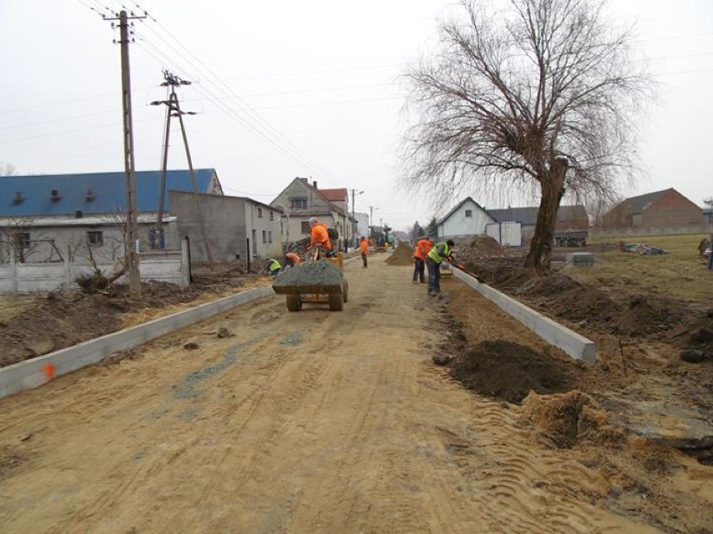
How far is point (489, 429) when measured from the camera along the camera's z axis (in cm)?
460

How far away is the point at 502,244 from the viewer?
44.8 meters

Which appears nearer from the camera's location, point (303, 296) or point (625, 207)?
point (303, 296)

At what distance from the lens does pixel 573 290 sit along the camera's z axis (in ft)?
37.9

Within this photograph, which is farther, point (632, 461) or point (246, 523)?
point (632, 461)

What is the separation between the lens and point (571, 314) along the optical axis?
10.1 metres

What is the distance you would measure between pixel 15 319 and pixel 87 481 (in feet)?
20.3

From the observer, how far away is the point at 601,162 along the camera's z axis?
52.1ft

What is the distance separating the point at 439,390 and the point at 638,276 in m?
13.2

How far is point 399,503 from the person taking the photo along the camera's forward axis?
11.1ft

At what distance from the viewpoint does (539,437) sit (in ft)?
14.5

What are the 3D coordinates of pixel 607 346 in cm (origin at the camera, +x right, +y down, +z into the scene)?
(363, 115, 736)

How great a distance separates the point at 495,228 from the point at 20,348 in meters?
43.8

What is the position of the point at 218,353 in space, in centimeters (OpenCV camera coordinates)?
(-206, 129, 759)

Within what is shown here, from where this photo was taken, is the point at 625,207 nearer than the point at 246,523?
No

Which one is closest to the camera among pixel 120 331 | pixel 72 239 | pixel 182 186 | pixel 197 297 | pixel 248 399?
pixel 248 399

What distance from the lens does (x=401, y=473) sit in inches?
149

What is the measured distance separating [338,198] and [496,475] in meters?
72.3

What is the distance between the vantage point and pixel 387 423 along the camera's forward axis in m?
4.75

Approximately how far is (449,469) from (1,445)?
3.88 meters

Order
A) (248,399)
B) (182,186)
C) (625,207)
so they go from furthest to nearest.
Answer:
1. (182,186)
2. (625,207)
3. (248,399)

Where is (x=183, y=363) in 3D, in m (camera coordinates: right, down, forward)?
(-2.40, 1.34, 7.08)

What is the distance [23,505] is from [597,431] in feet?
14.5
